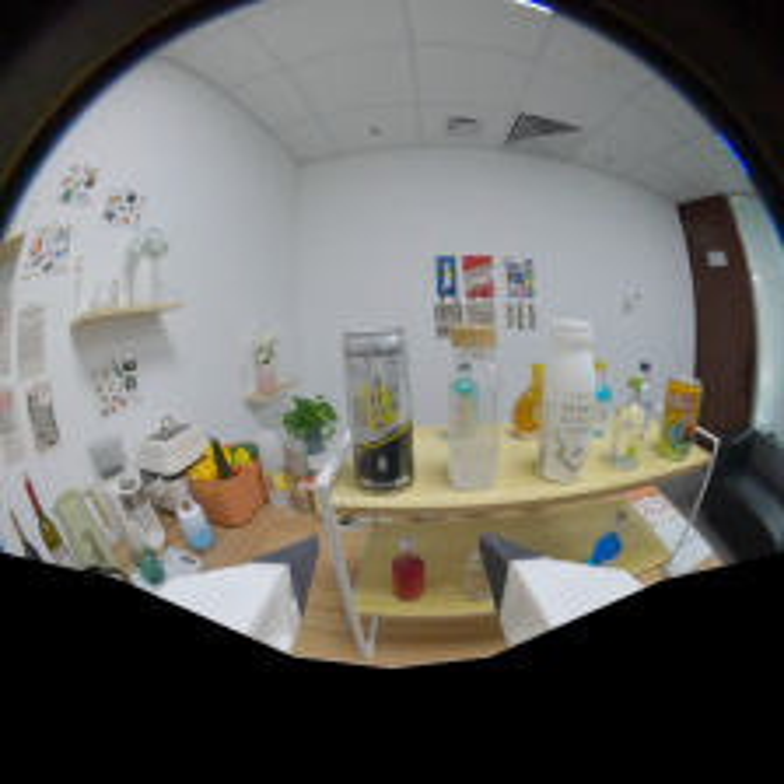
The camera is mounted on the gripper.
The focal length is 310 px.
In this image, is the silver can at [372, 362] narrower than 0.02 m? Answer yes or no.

No

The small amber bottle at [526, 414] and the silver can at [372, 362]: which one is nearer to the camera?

silver can

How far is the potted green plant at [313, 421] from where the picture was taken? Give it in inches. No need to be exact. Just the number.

57

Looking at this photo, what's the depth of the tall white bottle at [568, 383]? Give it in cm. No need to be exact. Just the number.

23

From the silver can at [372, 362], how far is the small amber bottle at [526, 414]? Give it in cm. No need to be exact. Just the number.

23

